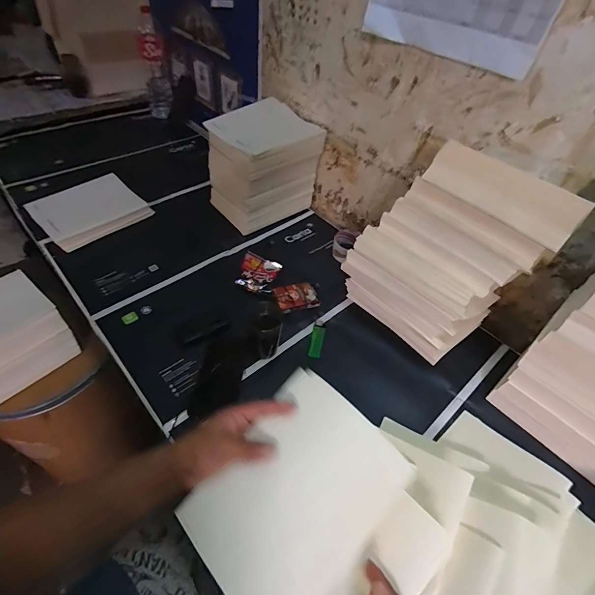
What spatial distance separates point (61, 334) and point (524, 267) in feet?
3.08

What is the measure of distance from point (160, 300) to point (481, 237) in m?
0.61

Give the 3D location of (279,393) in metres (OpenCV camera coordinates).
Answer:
(-0.022, 0.118, 0.432)

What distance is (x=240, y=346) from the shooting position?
2.129 feet

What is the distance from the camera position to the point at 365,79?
0.71 metres

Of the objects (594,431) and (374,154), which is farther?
(374,154)

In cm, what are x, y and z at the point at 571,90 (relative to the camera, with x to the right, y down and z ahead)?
(37.8, -28.6, 48.5)

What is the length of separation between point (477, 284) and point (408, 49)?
1.402 ft

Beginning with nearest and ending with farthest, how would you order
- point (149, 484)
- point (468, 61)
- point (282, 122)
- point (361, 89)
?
point (149, 484) < point (468, 61) < point (361, 89) < point (282, 122)

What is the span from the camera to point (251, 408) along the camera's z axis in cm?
41.8

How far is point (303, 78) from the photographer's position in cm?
83.0

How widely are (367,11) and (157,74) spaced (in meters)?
0.94

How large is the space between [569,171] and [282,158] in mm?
531

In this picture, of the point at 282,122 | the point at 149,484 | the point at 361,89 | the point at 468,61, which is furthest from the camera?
the point at 282,122

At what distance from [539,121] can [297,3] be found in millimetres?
542

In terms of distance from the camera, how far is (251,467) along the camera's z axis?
399 millimetres

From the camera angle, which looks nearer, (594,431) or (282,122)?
(594,431)

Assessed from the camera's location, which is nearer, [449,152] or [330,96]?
[449,152]

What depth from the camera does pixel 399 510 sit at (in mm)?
421

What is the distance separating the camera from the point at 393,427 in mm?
582

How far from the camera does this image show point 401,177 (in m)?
0.74

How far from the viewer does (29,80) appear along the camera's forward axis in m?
1.39

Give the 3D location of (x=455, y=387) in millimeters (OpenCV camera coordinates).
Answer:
(288, 164, 640)
